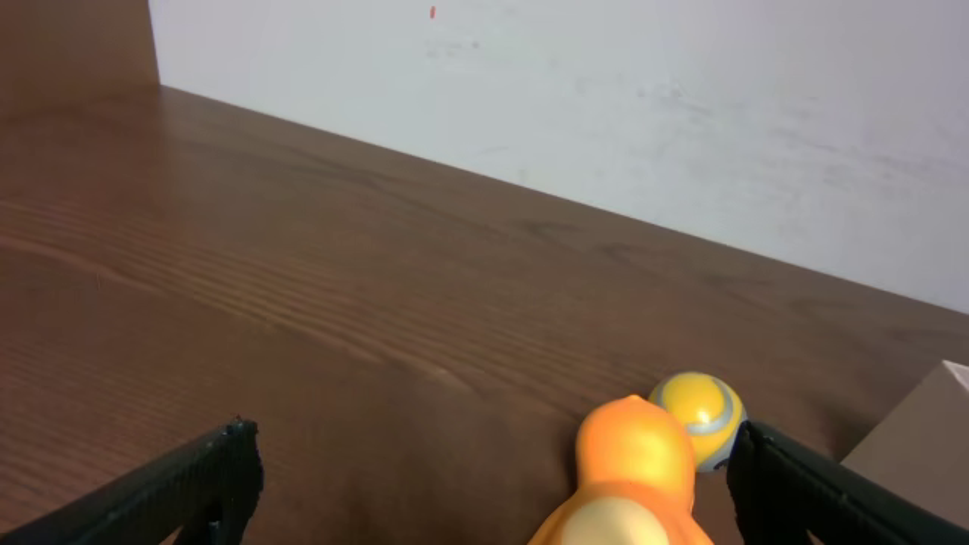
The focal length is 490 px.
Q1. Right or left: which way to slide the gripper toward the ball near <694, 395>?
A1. right

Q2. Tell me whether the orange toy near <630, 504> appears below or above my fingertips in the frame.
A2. below

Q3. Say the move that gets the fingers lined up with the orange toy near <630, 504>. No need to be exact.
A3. right by 6 centimeters, down by 10 centimeters

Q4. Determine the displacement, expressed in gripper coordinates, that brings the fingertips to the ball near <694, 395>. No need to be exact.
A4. right by 12 centimeters, down by 12 centimeters, forward by 15 centimeters

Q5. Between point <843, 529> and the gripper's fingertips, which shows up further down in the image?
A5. point <843, 529>

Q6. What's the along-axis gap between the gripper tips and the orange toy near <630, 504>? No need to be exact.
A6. 7 centimeters

